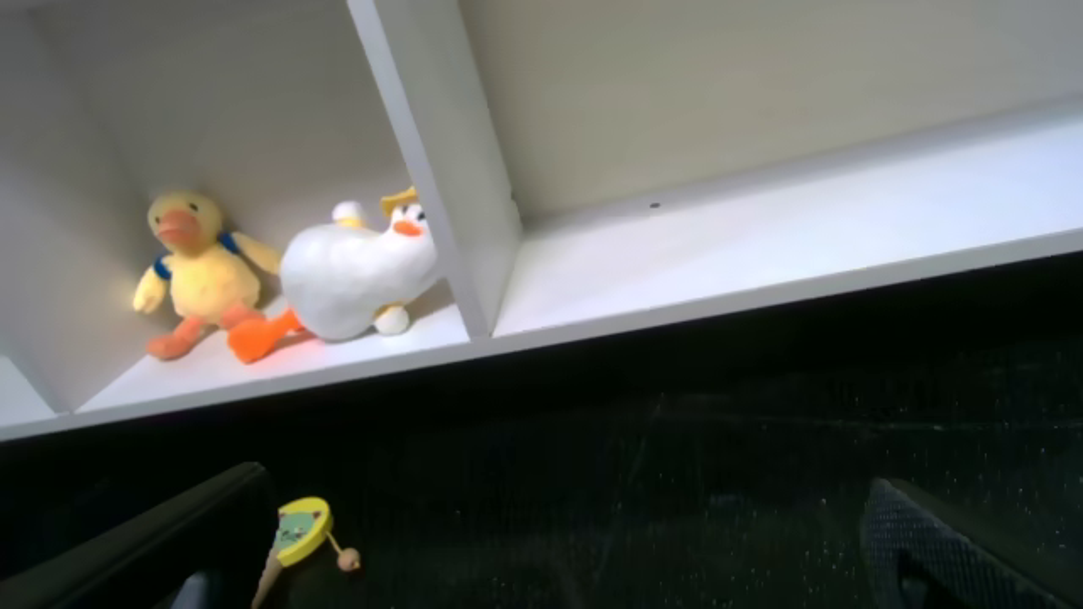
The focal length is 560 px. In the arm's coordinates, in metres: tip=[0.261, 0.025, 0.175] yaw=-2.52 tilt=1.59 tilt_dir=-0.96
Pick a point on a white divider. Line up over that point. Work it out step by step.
White divider: pixel (440, 171)
Spot straight below the gripper: below the picture
Offset right in the picture ≈ -0.052 m
Offset up in the picture ≈ 0.216 m
Picture right, in the arm's axes = (cos(yaw), sin(yaw)) = (cos(-2.52), sin(-2.52)) = (-0.813, -0.582)
Picture up, in the arm's axes = (-sin(yaw), cos(yaw)) = (0.582, -0.813)
Move = offset right × picture right + offset up × picture up = -0.052 × (-0.813, -0.582) + 0.216 × (0.582, -0.813) = (0.168, -0.145) m
Target = tip + move = (0.261, 0.025) + (0.168, -0.145) = (0.429, -0.120) m
Length of the move = √(0.168² + (-0.145)²) = 0.222 m
Already lined up (within 0.02 m)? 0.222 ≥ 0.02, so no
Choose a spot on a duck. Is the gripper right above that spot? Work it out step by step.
Duck: pixel (195, 271)
Spot straight below the gripper: below the picture
Offset right in the picture ≈ -0.291 m
Offset up in the picture ≈ 0.318 m
Picture right, in the arm's axes = (cos(yaw), sin(yaw)) = (cos(-2.52), sin(-2.52)) = (-0.813, -0.582)
Picture up, in the arm's axes = (-sin(yaw), cos(yaw)) = (0.582, -0.813)
Move = offset right × picture right + offset up × picture up = -0.291 × (-0.813, -0.582) + 0.318 × (0.582, -0.813) = (0.422, -0.089) m
Target = tip + move = (0.261, 0.025) + (0.422, -0.089) = (0.683, -0.064) m
Length of the move = √(0.422² + (-0.089)²) = 0.431 m
Lined up (within 0.02 m)? 0.431 ≥ 0.02, so no
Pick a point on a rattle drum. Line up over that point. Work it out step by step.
Rattle drum: pixel (305, 533)
Spot straight below the gripper: below the picture
Offset right in the picture ≈ -0.194 m
Offset up in the picture ≈ 0.156 m
Picture right, in the arm's axes = (cos(yaw), sin(yaw)) = (cos(-2.52), sin(-2.52)) = (-0.813, -0.582)
Picture up, in the arm's axes = (-sin(yaw), cos(yaw)) = (0.582, -0.813)
Move = offset right × picture right + offset up × picture up = -0.194 × (-0.813, -0.582) + 0.156 × (0.582, -0.813) = (0.249, -0.014) m
Target = tip + move = (0.261, 0.025) + (0.249, -0.014) = (0.510, 0.011) m
Length of the move = √(0.249² + (-0.014)²) = 0.249 m
Already lined up (within 0.02 m)? 0.249 ≥ 0.02, so no
